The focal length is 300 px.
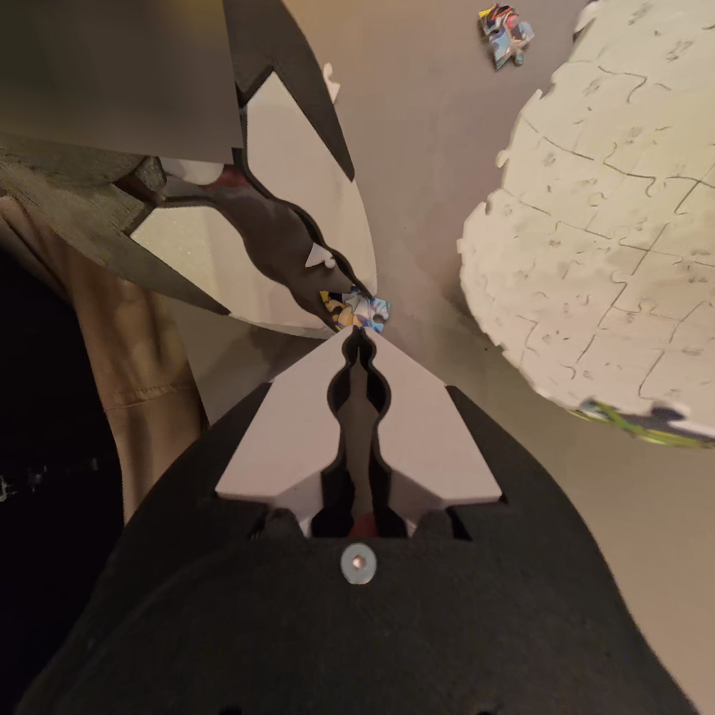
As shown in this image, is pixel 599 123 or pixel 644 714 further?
pixel 599 123

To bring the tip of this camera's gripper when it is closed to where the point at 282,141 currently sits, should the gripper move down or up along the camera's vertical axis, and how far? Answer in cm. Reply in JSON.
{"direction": "up", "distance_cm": 5.9}

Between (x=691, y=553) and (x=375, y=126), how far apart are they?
0.264m

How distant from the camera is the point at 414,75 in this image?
0.185 meters

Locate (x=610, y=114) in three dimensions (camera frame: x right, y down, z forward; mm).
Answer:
(90, -86, 107)

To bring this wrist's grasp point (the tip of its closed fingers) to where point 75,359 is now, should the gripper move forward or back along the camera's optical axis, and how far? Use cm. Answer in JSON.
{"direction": "forward", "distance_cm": 2.6}

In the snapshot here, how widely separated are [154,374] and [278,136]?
0.527 ft

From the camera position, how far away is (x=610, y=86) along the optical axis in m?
0.102

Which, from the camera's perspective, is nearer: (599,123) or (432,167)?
(599,123)

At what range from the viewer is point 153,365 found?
0.190 metres

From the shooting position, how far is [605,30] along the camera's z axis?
94 mm

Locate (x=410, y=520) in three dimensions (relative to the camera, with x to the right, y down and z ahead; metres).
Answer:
(0.013, 0.039, 0.073)

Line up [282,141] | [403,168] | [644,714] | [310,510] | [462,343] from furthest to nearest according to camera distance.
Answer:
[403,168], [462,343], [282,141], [310,510], [644,714]

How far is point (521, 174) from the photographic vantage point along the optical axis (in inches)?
4.57

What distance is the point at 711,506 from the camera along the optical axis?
0.415ft

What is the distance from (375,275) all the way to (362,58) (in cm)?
15.6

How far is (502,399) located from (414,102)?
0.599 ft

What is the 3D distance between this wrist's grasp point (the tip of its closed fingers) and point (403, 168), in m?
0.103

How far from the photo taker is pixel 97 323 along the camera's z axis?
187 mm

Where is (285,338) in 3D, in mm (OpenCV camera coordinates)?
(-41, -11, 169)

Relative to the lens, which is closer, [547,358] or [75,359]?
[547,358]

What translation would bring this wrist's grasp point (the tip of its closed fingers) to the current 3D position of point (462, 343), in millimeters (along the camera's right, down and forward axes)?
(54, 7, 1)

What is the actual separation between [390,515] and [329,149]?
0.159 meters

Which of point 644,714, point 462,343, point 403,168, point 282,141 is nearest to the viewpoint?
point 644,714

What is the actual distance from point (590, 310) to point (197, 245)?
15.9 cm

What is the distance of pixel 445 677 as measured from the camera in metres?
0.039

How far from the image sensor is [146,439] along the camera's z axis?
18.7 cm
